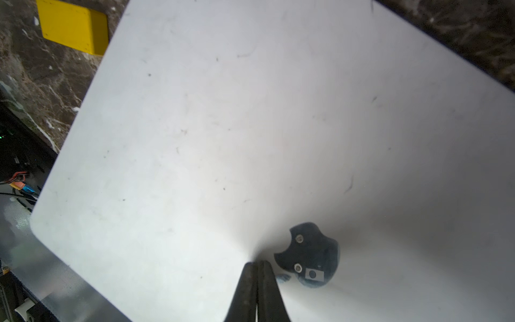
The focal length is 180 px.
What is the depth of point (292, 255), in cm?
10.1
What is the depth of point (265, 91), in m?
0.087
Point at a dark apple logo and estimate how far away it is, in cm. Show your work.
Pixel: (309, 254)
Edge pixels: (291, 241), (334, 273)
Apparent size = √((334 − 291)² + (273 − 241)²) = 54 px
Physical size ≈ 3.1 cm
Depth = focal length × physical size ÷ apparent size = 180 × 3.1 ÷ 54 = 10.3 cm
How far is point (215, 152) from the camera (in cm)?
9.6
